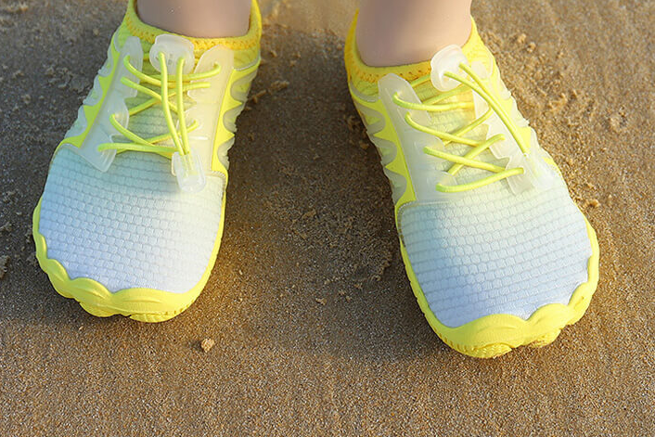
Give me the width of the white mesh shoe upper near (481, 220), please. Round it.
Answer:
I'd put it at 7 cm.
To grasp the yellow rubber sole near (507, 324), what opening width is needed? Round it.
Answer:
6 cm, roughly.
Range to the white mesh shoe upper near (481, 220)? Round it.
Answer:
About 49 cm from the camera.
